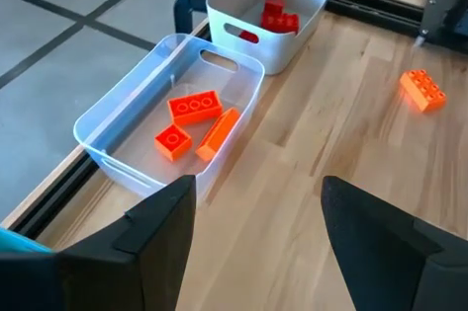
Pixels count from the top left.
the orange block near (419, 85) lateral side relative to the gripper:
right
the orange two-by-four studded brick near (195, 108) distance from fingertips:
31.2 centimeters
remaining stroke from fingertips to the orange block near (419, 85):
36.7 centimeters
